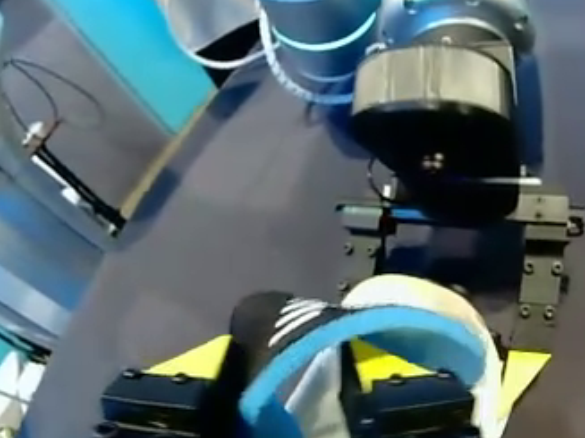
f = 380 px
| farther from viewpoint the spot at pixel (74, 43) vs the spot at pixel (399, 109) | The spot at pixel (74, 43) |
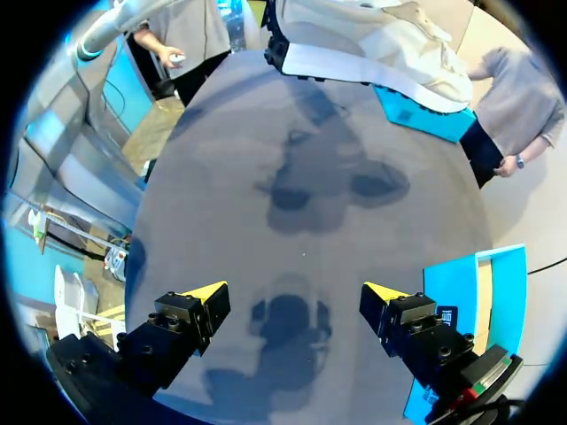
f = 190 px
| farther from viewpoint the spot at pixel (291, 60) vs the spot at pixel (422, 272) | The spot at pixel (422, 272) |
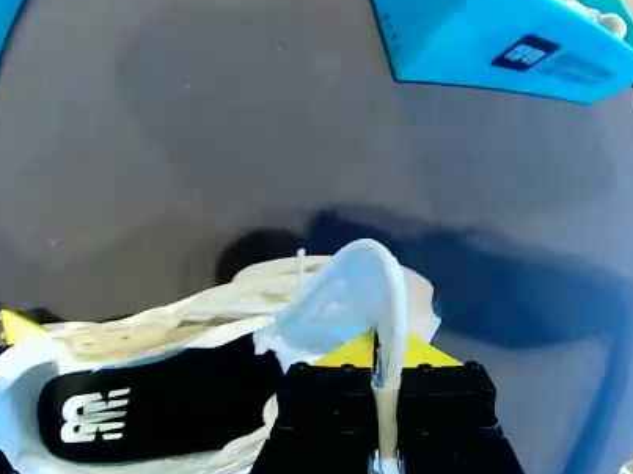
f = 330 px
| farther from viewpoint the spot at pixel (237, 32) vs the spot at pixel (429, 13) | The spot at pixel (237, 32) |
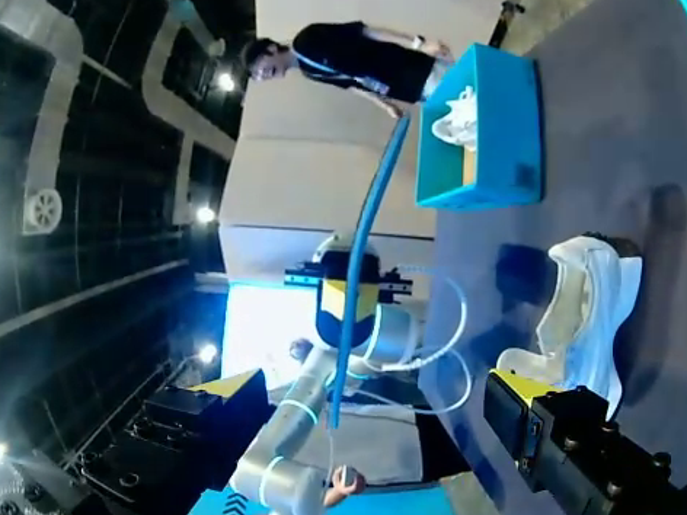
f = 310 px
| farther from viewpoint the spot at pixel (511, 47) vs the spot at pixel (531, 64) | The spot at pixel (511, 47) |
